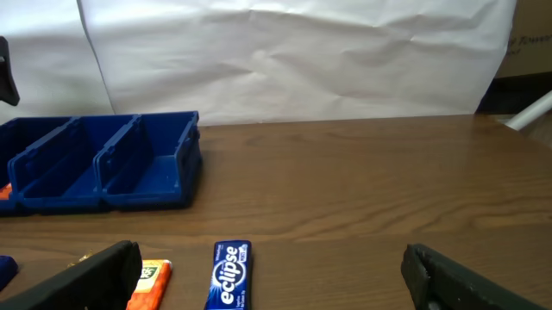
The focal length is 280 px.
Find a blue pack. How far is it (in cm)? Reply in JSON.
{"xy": [228, 297], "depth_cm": 24.4}
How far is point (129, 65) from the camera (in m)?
0.539
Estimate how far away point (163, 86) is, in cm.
56.7
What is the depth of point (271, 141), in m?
0.554
